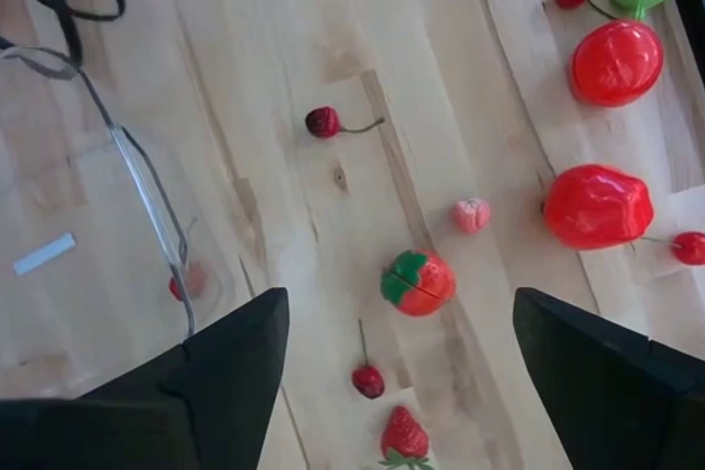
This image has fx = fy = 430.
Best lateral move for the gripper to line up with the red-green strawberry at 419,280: right.
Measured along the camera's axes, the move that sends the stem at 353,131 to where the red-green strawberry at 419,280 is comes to 4.2 cm to the right, 10.1 cm down and 4.3 cm back.
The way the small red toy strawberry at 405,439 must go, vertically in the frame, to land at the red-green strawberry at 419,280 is up.
